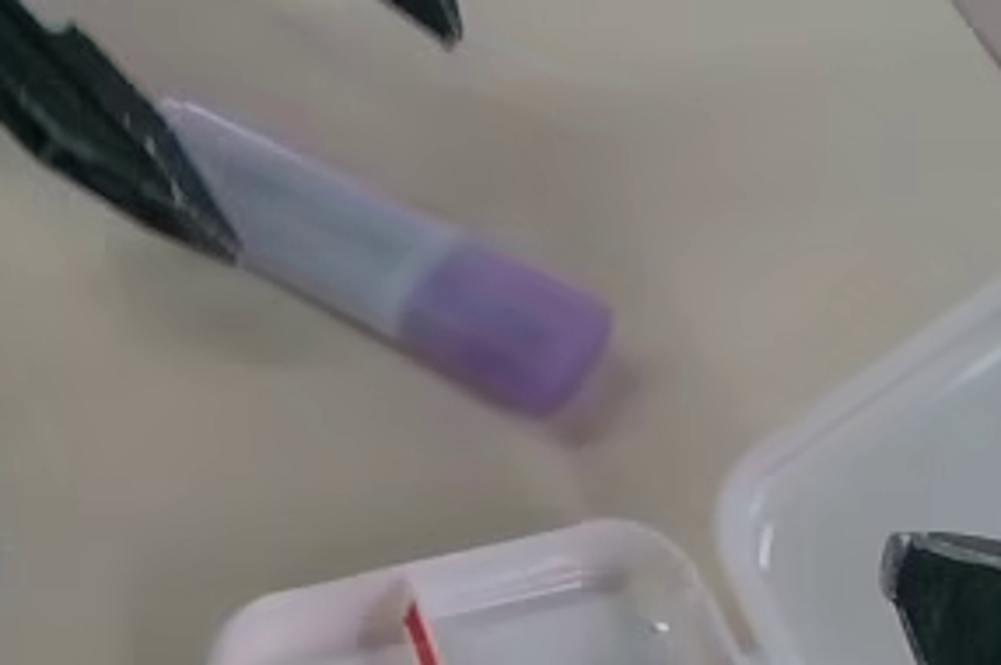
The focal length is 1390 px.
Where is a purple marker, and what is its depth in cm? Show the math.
Pixel: (484, 316)
Edge pixels: (341, 314), (395, 204)
Span in pixels = √((395 - 341)² + (314 - 204)²) = 123 px
Actual span ≈ 2.5 cm
Distance from the camera = focal length · actual span / span in pixels = 1390 · 2.5 / 123 = 28.3 cm
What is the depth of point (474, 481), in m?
0.261
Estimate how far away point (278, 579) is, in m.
0.247
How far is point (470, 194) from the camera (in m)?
0.303
